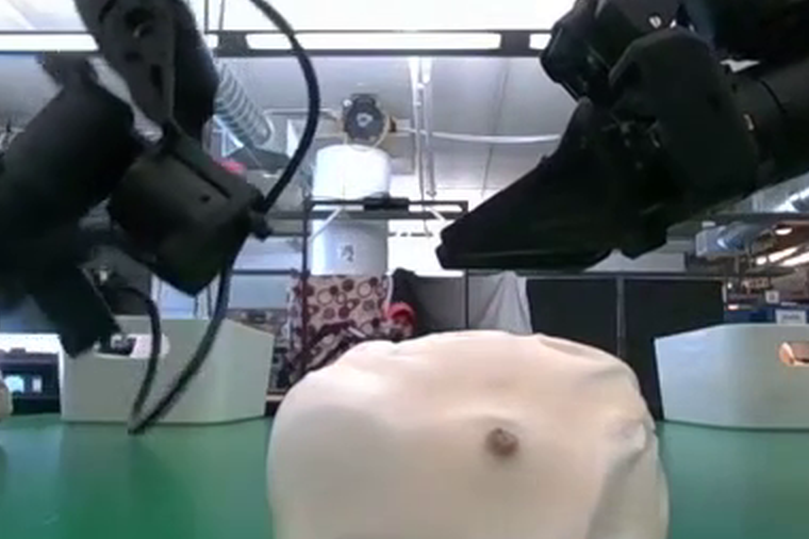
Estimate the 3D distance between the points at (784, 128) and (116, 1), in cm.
35.1
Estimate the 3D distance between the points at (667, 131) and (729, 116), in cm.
2.1
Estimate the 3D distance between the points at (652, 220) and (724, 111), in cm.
9.1
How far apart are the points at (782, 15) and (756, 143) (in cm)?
6.6
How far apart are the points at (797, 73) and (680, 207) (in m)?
0.118
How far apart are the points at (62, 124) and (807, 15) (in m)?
0.378
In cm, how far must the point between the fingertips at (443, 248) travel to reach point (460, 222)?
2.5
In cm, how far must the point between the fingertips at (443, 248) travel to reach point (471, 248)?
2.6
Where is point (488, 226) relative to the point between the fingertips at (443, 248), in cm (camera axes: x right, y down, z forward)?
1.8, -0.7, -2.5
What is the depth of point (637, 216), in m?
0.265
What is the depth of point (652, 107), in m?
0.234
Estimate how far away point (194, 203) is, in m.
0.381
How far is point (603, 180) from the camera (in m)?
0.273
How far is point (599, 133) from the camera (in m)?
0.267
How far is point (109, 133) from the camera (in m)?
0.385
